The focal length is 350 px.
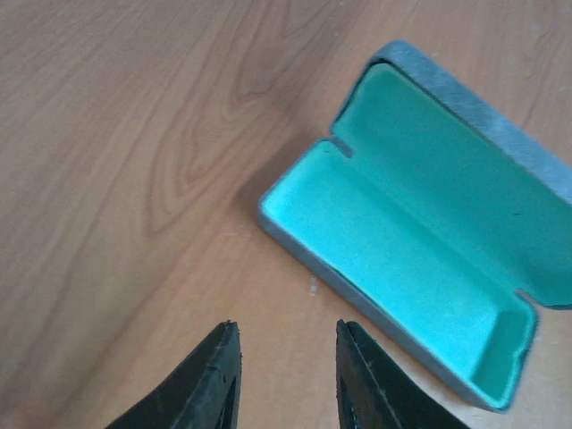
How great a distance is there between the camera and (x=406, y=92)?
149 millimetres

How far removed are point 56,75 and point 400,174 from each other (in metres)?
0.20

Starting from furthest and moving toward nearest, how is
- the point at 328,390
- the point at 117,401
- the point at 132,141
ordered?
the point at 132,141 > the point at 328,390 > the point at 117,401

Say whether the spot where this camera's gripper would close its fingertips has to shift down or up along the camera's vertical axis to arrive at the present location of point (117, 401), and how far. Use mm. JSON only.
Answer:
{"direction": "down", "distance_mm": 44}

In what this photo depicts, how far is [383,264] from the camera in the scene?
0.20 metres

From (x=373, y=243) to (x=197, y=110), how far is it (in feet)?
0.42

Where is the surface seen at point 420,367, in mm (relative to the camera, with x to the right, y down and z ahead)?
(73, 81, 184)

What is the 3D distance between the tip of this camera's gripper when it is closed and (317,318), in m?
0.09

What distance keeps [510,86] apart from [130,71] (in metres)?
0.30

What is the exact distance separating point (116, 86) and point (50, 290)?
118 millimetres

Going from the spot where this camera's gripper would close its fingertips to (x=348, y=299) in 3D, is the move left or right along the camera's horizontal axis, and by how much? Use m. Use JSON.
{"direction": "right", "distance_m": 0.033}

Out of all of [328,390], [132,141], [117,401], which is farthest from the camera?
[132,141]

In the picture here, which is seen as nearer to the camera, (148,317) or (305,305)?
(148,317)

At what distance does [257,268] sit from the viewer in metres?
0.18

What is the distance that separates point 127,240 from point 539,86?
350mm

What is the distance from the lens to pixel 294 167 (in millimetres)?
189

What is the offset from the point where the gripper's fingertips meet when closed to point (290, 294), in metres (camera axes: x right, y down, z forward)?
(0.003, 0.006, 0.087)

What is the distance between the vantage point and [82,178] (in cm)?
17.7

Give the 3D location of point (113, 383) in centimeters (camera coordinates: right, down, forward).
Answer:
(-7.3, 7.2, 14.9)

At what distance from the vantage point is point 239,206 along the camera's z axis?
0.632 ft

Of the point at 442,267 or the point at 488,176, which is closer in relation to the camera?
the point at 488,176

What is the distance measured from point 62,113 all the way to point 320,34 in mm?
182

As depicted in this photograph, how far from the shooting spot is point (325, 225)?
19.8 centimetres

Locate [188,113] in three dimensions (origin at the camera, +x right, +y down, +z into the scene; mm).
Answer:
(-56, -61, 206)

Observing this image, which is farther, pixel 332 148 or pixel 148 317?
pixel 332 148

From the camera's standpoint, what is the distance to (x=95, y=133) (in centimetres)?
18.7

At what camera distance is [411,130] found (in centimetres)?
16.5
